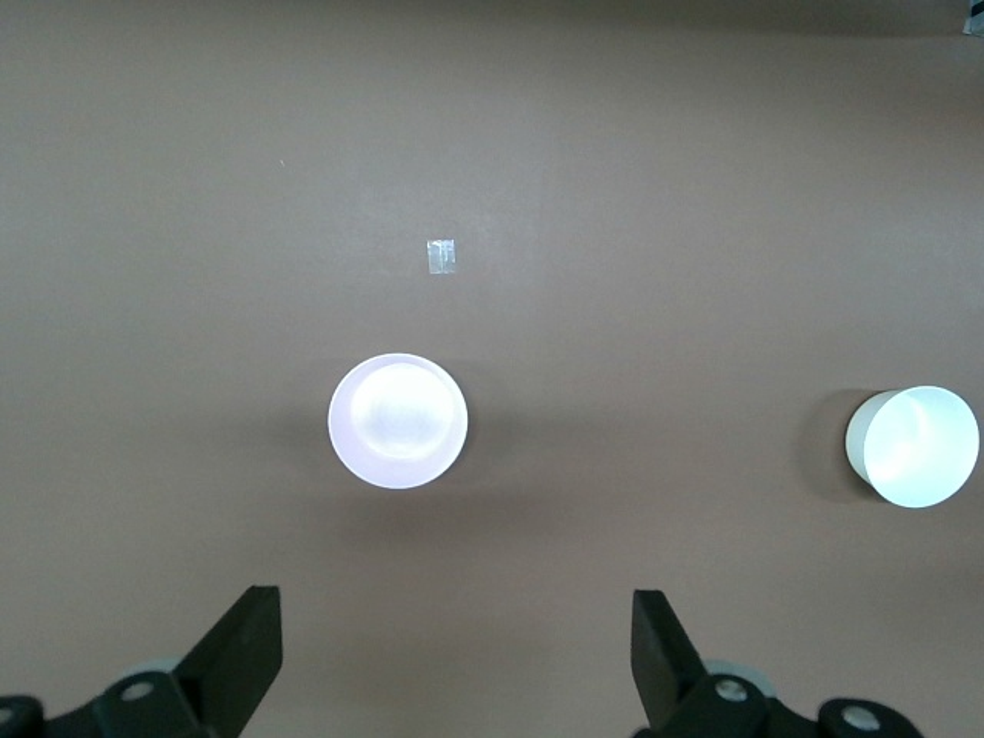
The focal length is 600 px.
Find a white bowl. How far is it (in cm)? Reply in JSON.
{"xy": [914, 446], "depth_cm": 60.8}
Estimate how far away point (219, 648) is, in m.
0.12
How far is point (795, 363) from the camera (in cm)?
58.9
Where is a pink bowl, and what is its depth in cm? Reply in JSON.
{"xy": [398, 420], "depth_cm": 55.8}
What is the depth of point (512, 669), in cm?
59.8
